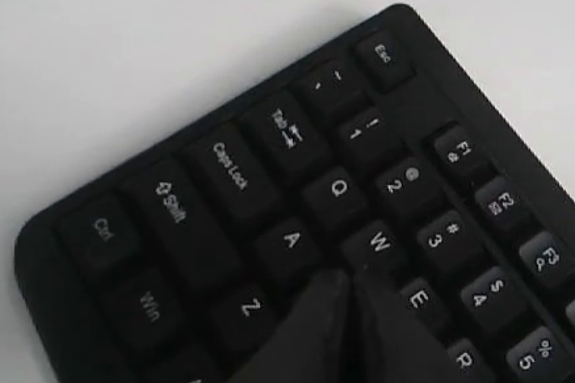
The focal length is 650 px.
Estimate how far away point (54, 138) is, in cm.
19.8
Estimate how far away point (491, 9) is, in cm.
23.6
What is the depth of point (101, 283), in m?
0.17
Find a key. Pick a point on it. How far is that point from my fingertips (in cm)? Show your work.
Where the fingertips would meet: at (350, 347), depth ≈ 12.0 cm
Key: at (542, 365), depth ≈ 16.8 cm
Ahead = object depth - fingertip depth = 16.8 - 12.0 = 4.8 cm
Right of the fingertips ≈ 5.0 cm
Down from the fingertips ≈ 1.8 cm
Distance = √(ahead² + right² + down²) = √(4.8² + 5.0² + 1.8²) = 7.2 cm
